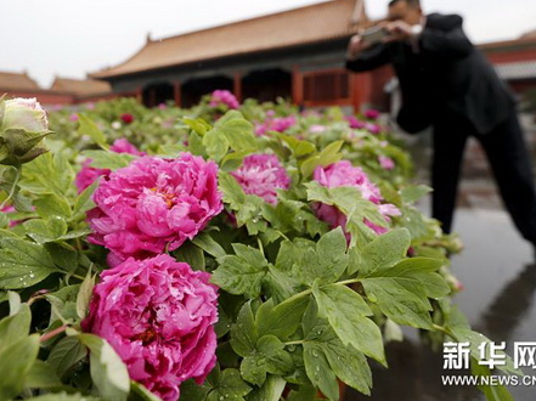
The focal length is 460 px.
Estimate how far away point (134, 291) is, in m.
0.769
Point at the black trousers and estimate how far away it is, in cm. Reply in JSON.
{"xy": [501, 167], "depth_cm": 261.4}
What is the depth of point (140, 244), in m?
0.816
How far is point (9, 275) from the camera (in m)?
0.808
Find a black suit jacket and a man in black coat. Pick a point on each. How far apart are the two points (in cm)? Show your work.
Black suit jacket: pixel (441, 78), depth ≈ 254.1 cm
Man in black coat: pixel (456, 109), depth ≈ 252.7 cm
Gap across the image ≈ 19.1 cm
Depth gap = 254.1 − 252.7 = 1.4 cm
Distance = √(gap across the image² + depth gap²) = √(19.1² + 1.4²) = 19.2 cm
